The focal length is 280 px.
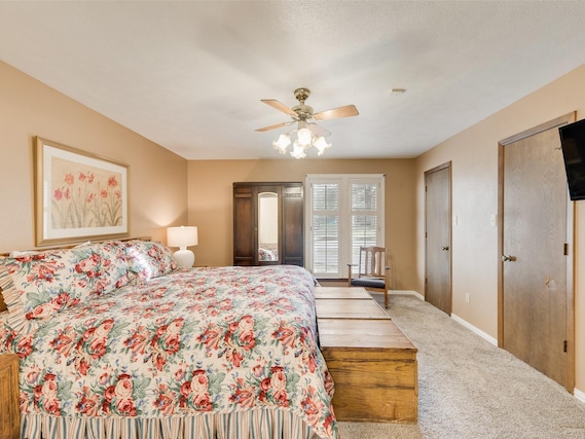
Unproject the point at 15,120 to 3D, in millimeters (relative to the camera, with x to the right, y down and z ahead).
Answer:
(-1972, -704, 2038)

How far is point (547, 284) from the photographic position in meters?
2.32

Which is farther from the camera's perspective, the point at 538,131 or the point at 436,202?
the point at 436,202

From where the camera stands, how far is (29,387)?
5.11 feet

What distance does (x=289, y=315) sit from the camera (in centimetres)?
170

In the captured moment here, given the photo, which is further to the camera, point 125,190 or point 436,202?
point 436,202

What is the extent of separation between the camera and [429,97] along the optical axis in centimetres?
250

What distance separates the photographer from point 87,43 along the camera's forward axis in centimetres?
175

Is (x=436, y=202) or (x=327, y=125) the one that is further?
(x=436, y=202)

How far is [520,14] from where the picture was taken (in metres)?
1.51

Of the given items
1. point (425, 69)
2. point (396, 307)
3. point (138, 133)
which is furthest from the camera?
point (396, 307)

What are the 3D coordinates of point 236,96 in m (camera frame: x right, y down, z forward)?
(-0.48, -1.08, 2.47)

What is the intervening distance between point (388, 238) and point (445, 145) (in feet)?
5.77

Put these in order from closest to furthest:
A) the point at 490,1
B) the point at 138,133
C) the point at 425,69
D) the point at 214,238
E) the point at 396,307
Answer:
the point at 490,1
the point at 425,69
the point at 138,133
the point at 396,307
the point at 214,238

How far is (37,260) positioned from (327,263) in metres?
3.87

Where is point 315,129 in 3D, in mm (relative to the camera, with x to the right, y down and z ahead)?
(198, -781, 2442)

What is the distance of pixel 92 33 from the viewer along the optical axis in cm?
166

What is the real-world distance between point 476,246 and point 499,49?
2161 mm

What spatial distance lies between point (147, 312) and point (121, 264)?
0.83 metres

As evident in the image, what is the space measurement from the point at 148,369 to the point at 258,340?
0.60 m

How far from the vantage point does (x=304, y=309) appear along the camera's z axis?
188 centimetres

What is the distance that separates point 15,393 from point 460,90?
3.65m

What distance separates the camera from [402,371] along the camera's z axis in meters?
1.81
